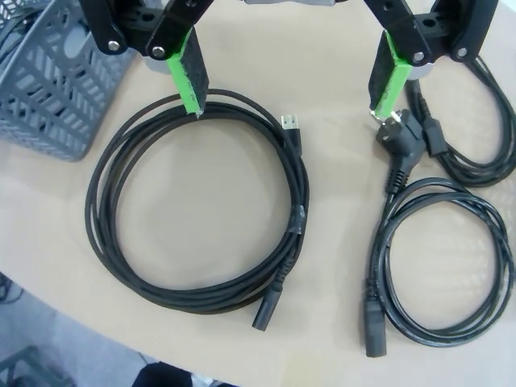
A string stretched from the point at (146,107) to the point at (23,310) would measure 134.2cm.
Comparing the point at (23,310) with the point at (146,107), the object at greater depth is the point at (23,310).
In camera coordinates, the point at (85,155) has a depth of 22.9cm.
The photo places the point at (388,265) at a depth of 19.6cm.
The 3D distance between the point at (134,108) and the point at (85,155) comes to 6.1cm.
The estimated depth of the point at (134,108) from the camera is 23.9cm.
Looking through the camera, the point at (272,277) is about 20.5cm away.
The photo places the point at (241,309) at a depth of 20.3cm.
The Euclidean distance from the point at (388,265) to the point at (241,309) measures 11.3cm.
